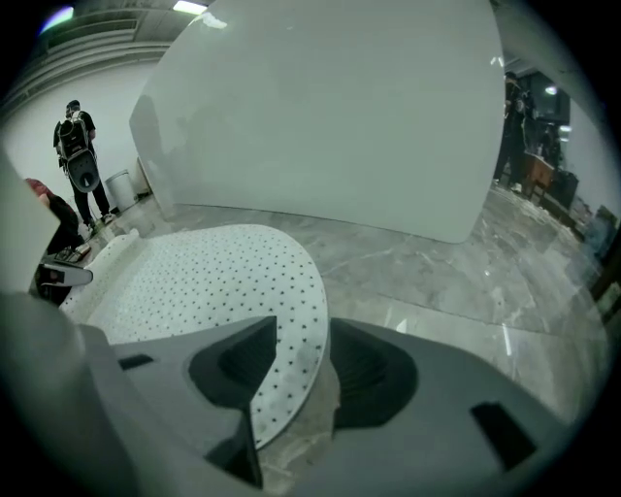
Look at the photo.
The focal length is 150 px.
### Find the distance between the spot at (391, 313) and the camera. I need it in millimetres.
132 millimetres.

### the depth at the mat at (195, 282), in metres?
0.18 metres.

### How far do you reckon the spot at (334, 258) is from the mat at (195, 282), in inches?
8 inches.

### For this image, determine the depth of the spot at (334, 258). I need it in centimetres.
20 centimetres.

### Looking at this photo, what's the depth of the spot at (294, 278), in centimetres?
18 centimetres.

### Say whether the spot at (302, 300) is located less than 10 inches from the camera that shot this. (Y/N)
Y.

